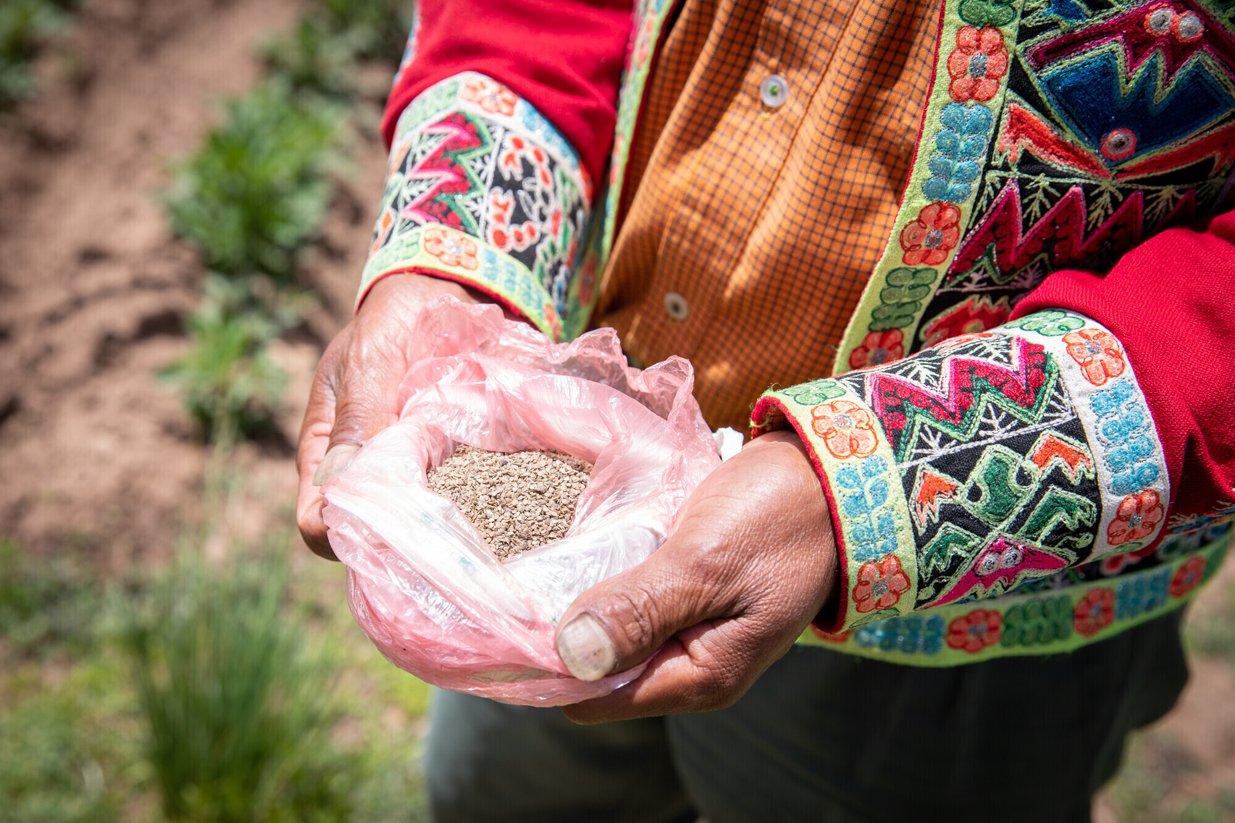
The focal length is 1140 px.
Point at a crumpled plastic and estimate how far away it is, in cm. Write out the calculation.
Location: (452, 560)
Edges: (400, 667), (615, 334)
Span in the image = √((615 - 400)² + (667 - 334)²) = 396 px
Physical span ≈ 17.7 cm
Distance = focal length × physical span / span in the image = 1140 × 17.7 / 396 = 51.0 cm
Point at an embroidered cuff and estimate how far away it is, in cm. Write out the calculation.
Location: (978, 462)
Edges: (826, 492), (1156, 433)
Span in the image = √((1156 - 826)² + (492 - 433)²) = 335 px
Physical span ≈ 13.3 cm
Distance = focal length × physical span / span in the image = 1140 × 13.3 / 335 = 45.3 cm
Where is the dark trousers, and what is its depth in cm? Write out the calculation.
Location: (826, 741)
Edges: (431, 778), (1172, 704)
Span in the image = √((1172 - 431)² + (778 - 704)²) = 745 px
Physical span ≈ 39.9 cm
Distance = focal length × physical span / span in the image = 1140 × 39.9 / 745 = 61.1 cm
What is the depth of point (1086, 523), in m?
0.453
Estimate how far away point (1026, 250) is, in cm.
49.0
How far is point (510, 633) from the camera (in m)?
0.468
